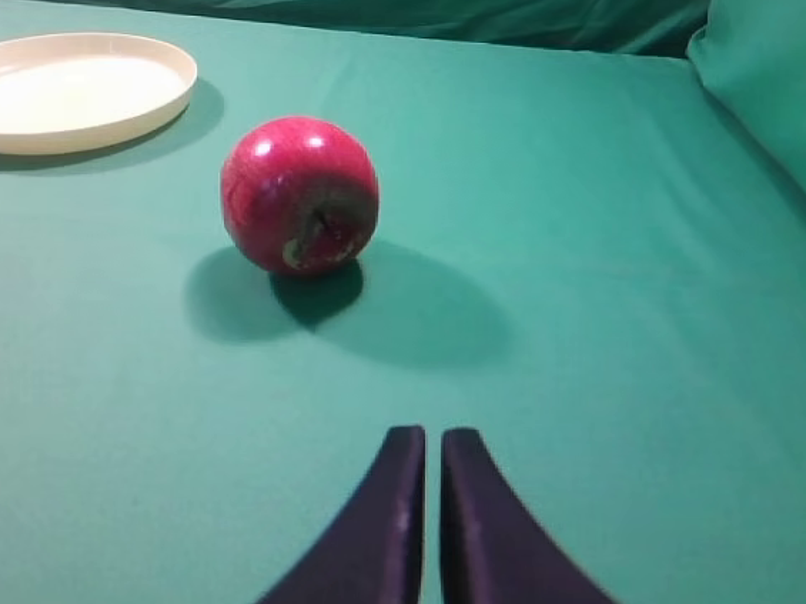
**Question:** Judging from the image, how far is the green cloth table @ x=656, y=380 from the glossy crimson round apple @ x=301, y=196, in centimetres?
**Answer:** Approximately 18.7 cm.

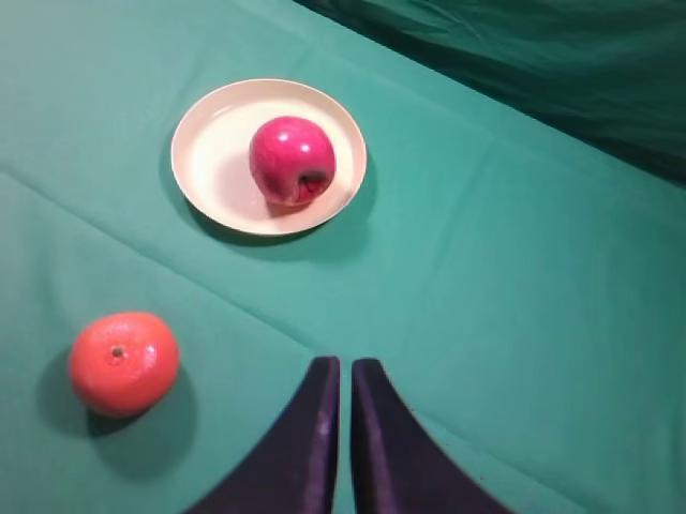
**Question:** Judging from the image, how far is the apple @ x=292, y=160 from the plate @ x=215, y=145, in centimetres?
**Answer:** Approximately 12.7 cm.

